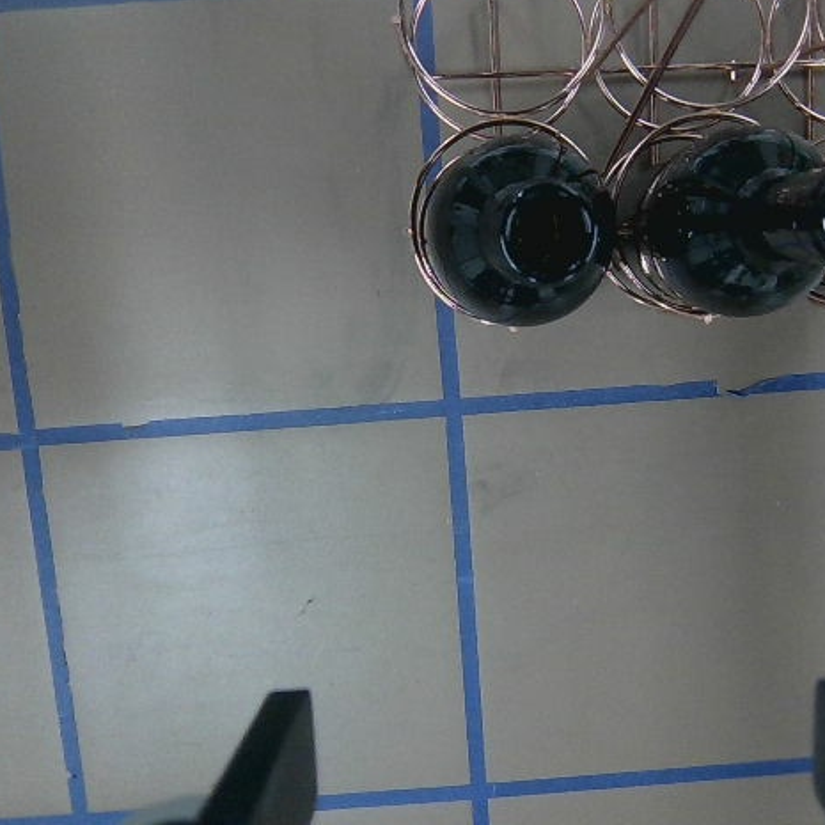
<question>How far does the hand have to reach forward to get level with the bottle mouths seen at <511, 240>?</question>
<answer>The forward offset of the bottle mouths seen at <511, 240> from the gripper's fingertips along the tool axis is 6.1 cm.</answer>
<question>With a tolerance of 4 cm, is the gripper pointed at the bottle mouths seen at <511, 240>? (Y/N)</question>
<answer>N</answer>
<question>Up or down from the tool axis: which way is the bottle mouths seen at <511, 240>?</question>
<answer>In gripper coordinates, the vertical direction toward the bottle mouths seen at <511, 240> is up.</answer>
